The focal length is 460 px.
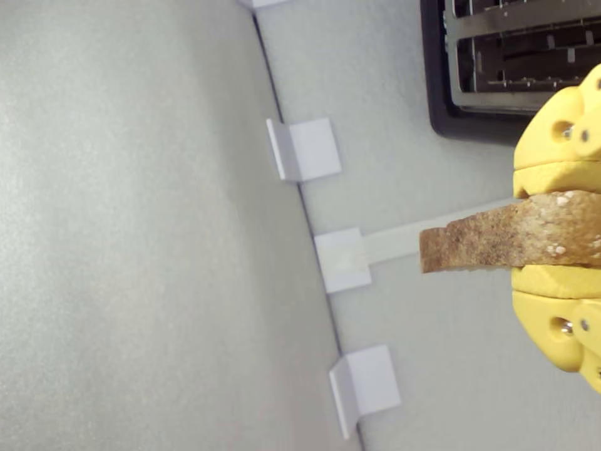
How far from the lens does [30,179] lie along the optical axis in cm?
32.8

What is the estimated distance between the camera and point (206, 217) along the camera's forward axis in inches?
16.50

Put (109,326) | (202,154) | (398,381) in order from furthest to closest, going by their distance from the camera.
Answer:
1. (398,381)
2. (202,154)
3. (109,326)

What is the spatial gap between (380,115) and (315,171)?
11.3cm

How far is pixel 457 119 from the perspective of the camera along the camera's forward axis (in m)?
0.545

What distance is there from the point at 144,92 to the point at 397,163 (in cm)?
34.0

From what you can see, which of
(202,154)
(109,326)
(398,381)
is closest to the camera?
(109,326)

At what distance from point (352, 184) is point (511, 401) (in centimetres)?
33.5

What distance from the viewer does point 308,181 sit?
600mm

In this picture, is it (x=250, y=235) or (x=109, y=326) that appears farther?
(x=250, y=235)

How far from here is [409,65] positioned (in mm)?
636

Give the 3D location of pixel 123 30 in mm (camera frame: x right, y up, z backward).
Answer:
(-156, 172, -411)

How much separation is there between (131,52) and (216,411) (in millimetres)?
315

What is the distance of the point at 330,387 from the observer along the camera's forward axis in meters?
0.515

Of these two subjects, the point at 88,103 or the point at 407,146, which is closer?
the point at 88,103

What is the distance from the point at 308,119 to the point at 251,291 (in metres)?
0.265

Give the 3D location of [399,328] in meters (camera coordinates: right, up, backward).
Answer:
(0.122, -0.128, -0.595)

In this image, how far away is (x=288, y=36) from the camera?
607 millimetres

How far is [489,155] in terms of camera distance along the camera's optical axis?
646 millimetres

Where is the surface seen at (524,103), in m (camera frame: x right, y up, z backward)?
(0.203, 0.111, -0.452)

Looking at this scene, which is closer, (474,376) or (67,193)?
(67,193)

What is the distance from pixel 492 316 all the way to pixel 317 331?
0.791ft

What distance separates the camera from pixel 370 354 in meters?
0.582
